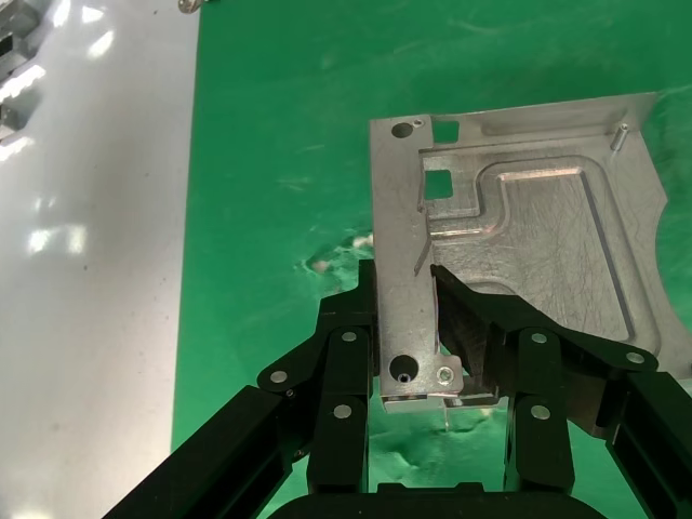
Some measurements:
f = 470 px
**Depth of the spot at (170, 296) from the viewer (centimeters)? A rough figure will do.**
Estimated at 38 centimeters.

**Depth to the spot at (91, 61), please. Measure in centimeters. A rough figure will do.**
About 47 centimeters from the camera.

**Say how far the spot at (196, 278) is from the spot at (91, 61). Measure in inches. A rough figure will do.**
That's roughly 13 inches.

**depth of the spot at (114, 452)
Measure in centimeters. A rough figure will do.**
Roughly 37 centimeters from the viewpoint.

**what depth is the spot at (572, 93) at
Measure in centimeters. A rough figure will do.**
Somewhere near 21 centimeters.

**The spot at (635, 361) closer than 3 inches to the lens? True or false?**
False.

